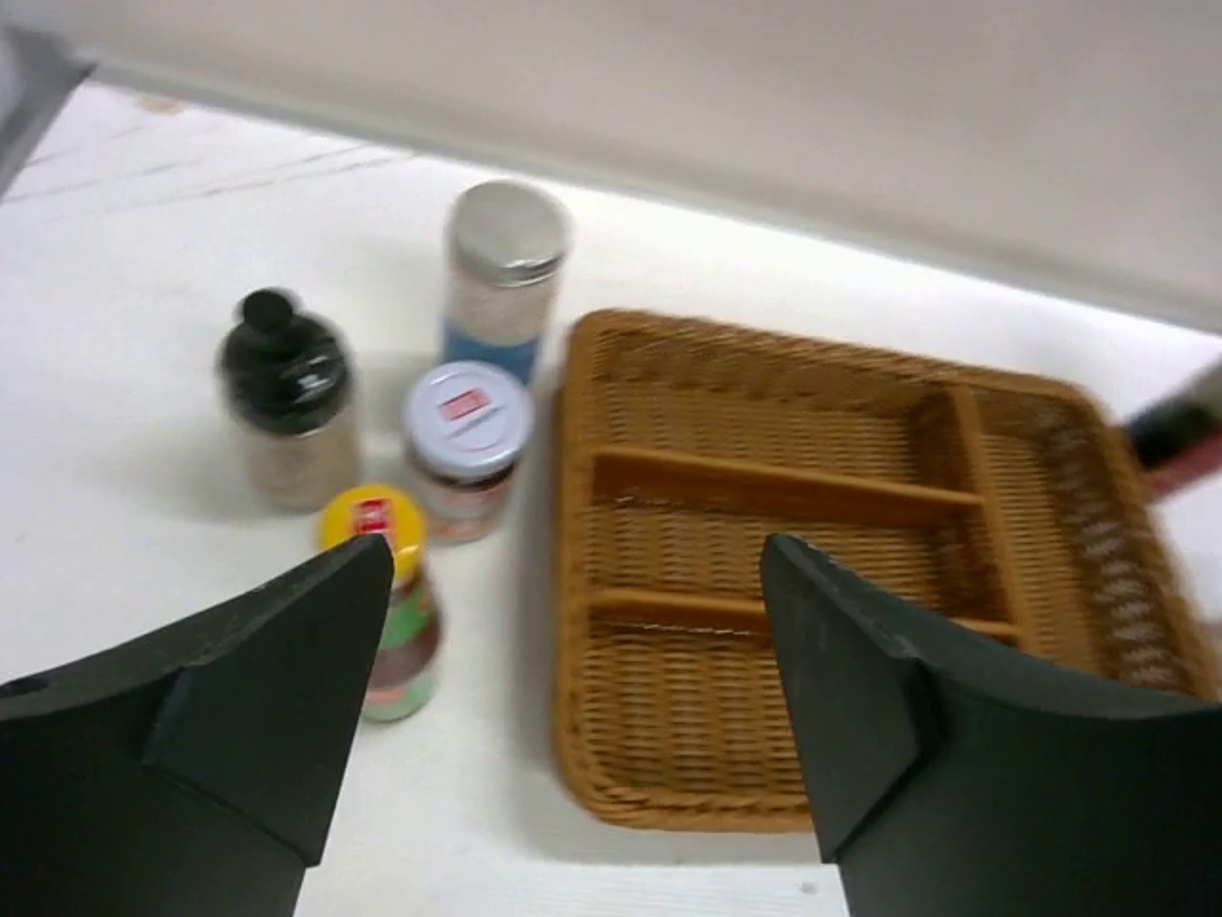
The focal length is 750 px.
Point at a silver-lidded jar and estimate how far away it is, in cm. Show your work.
Pixel: (506, 237)
Edge pixels: (450, 264), (555, 292)
Size in the image = sqrt((555 - 450)^2 + (292 - 264)^2) = 109 px
Physical size: about 5.4 cm
Depth = focal length * physical size / size in the image = 750 * 5.4 / 109 = 37.2 cm
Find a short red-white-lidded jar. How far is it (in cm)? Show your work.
Pixel: (468, 415)
Edge pixels: (407, 451), (520, 451)
Size in the image = 520 - 407 = 113 px
Physical size: about 5.4 cm
Depth = focal length * physical size / size in the image = 750 * 5.4 / 113 = 35.8 cm
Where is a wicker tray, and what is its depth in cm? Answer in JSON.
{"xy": [969, 488], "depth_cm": 47.4}
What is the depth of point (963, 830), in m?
0.067
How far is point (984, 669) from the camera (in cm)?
7.8
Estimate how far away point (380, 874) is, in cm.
34.5
